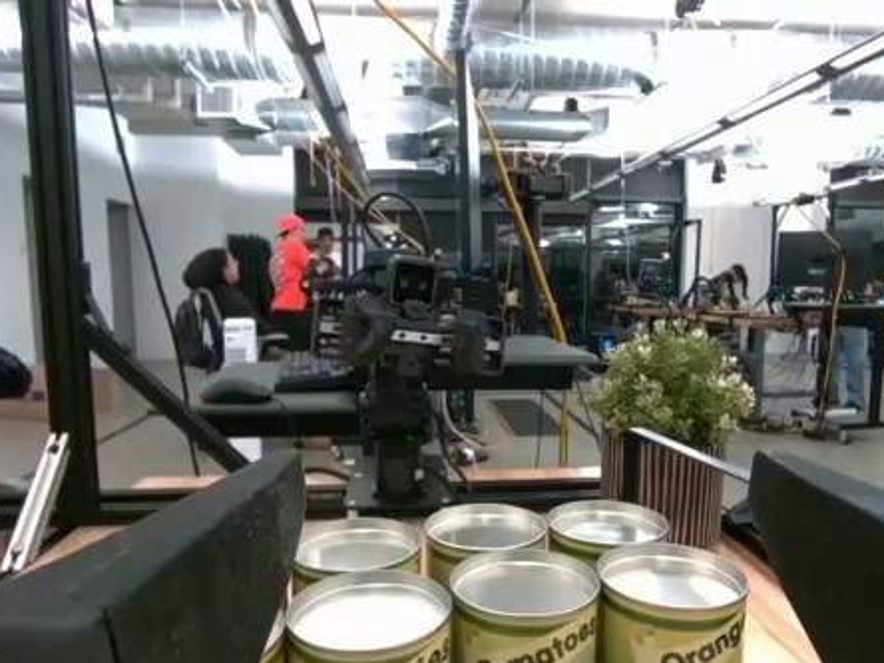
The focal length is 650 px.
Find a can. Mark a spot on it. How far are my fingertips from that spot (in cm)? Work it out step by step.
Where the fingertips would meet: at (539, 473), depth ≈ 10.9 cm
Can: at (369, 618), depth ≈ 26.8 cm
Forward = object depth - fingertip depth = 26.8 - 10.9 = 15.9 cm
Right of the fingertips ≈ -5.5 cm
Down from the fingertips ≈ 8.8 cm
Distance = sqrt(forward^2 + right^2 + down^2) = sqrt(15.9^2 + (-5.5)^2 + 8.8^2) = 19.0 cm
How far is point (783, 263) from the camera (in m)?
4.433
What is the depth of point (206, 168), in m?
4.914
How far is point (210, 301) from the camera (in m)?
3.573
